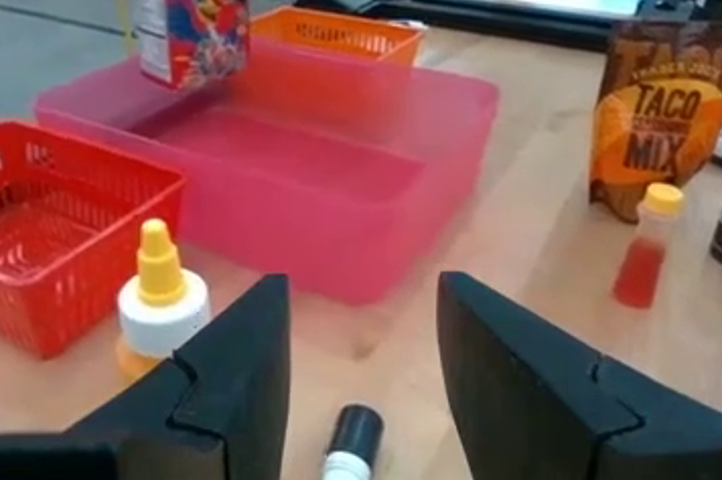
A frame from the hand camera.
Relative to the jaws and in their own frame, the yellow-capped bottle at [165, 312] is 5 centimetres left, 5 centimetres down and 7 centimetres forward.
To be in line with the red basket at [3, 217], the fingertips should slide 20 centimetres left.
The lateral correction needed for the taco mix packet at [674, 59] is to the right.
Counting only the direction the gripper points, the red basket at [3, 217] is ahead of the jaw tips by 28 centimetres.
